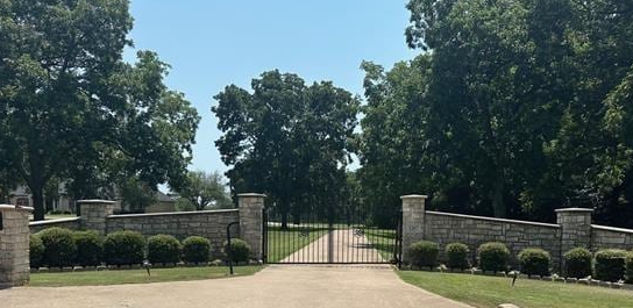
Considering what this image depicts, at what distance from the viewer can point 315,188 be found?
154 feet

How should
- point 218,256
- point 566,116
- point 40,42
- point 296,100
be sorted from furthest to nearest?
1. point 296,100
2. point 40,42
3. point 566,116
4. point 218,256

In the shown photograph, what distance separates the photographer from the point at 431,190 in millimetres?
29694

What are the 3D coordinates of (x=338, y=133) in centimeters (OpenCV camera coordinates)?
(185, -179, 4894)

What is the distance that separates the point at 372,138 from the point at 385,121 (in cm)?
286

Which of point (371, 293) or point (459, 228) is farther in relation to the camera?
point (459, 228)

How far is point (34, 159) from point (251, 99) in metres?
22.5

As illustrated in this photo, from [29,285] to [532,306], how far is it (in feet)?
28.9

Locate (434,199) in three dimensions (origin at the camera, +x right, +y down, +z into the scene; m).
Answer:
(6.76, 2.59, 32.58)

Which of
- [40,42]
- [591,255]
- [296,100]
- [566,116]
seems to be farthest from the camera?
[296,100]

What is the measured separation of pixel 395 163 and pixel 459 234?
1410cm

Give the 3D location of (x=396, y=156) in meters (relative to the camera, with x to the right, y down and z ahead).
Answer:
(3.98, 0.12, 28.47)

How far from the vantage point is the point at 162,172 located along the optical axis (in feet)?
97.1

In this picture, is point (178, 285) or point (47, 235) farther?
point (47, 235)

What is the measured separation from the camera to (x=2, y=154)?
25.4 meters

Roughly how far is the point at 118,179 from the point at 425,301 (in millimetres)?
30879

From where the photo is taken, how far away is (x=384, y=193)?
39.6 meters

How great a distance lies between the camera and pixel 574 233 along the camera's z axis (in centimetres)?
1437

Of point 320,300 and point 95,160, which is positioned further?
point 95,160

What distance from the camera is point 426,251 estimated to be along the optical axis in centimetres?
1470

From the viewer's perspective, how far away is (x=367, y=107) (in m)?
33.5

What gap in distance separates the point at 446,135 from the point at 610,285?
11.4 metres

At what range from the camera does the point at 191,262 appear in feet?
50.0
